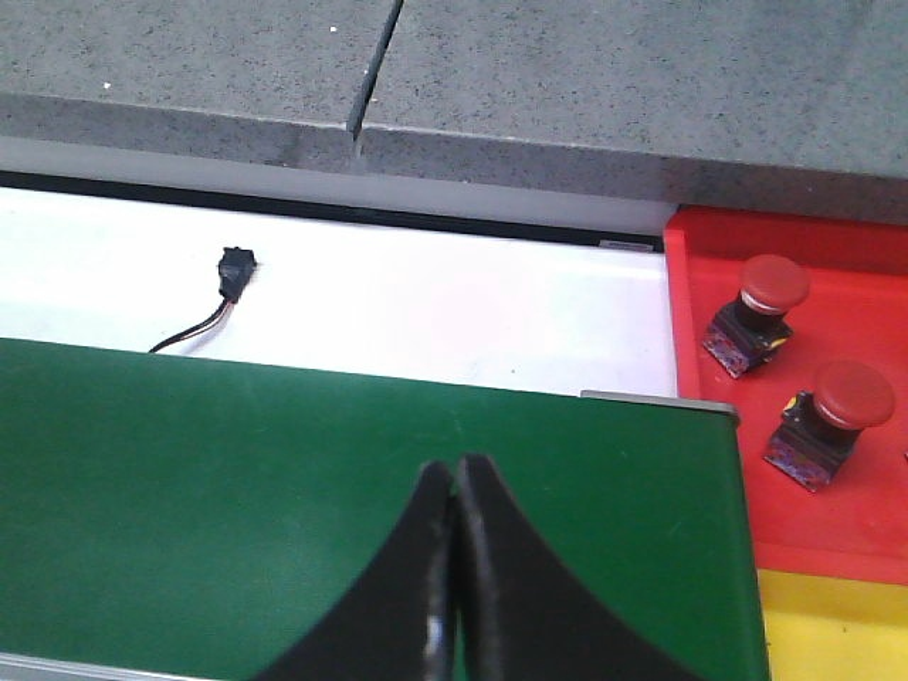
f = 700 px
Prompt: Which gripper-frame move puts the fingers right at the red tray seen at (846, 531)? A rough figure will do.
Response: Right by 21cm, down by 17cm, forward by 22cm

Prompt: In which lateral direction, left or right, does the red button seen at (853, 396) sit relative to the gripper?
Response: Right

Prompt: In the gripper frame, how far must I translate up or down so I'm aligned with the yellow tray seen at (833, 630)? A rough figure will do.
Response: Down by 20cm

Prompt: distance left right from fingers to the glossy green conveyor belt? A rough figure will do.
Response: Left by 12cm

Prompt: Is the gripper more to the left than the yellow tray seen at (833, 630) is?
Response: Yes

Prompt: How far is the glossy green conveyor belt from where the picture was taken? A rough figure will do.
Response: 32cm

